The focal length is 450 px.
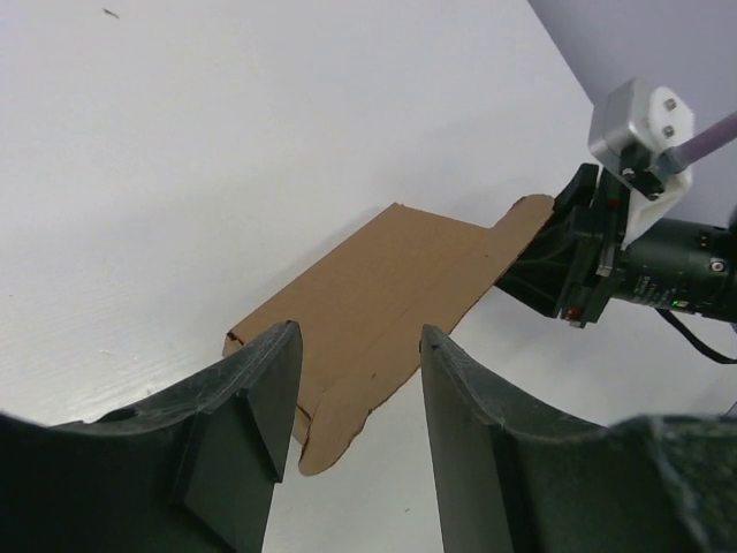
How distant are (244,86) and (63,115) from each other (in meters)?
0.150

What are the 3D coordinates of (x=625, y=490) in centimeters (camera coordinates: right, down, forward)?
(2.0, 1.7, 3.4)

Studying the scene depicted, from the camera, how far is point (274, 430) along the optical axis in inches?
4.46

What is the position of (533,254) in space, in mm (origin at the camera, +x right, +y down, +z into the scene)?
(110, -15, 302)

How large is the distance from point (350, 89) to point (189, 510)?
1.521 ft

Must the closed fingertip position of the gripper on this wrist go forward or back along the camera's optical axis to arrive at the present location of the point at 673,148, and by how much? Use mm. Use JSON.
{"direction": "forward", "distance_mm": 53}

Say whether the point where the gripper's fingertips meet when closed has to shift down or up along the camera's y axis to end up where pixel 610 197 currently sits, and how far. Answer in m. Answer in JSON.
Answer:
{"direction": "up", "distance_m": 0.061}

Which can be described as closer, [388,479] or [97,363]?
[97,363]

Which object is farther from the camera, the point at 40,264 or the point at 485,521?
the point at 40,264

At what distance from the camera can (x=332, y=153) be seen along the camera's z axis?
430mm

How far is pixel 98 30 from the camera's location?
383 mm

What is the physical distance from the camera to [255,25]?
1.472 ft

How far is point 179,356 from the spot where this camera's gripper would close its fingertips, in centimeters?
21.7

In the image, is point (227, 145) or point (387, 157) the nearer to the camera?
point (227, 145)

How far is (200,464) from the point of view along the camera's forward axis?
0.068m

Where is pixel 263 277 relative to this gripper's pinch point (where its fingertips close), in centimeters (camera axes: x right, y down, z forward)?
(-8.2, -1.6, 21.3)

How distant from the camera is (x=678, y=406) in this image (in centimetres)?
50.7

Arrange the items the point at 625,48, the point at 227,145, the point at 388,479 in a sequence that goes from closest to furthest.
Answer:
the point at 388,479, the point at 227,145, the point at 625,48

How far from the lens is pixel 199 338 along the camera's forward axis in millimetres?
328

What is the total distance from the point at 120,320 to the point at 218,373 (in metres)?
0.257

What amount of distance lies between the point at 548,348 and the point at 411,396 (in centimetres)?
16.9

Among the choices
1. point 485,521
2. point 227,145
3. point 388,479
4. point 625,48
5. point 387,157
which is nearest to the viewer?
point 485,521

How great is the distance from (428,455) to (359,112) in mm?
335

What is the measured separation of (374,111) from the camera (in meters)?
0.470

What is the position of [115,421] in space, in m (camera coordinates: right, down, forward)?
(-0.038, 0.022, 0.067)

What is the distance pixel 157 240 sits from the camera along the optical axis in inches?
13.37

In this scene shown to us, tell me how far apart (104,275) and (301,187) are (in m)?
0.174
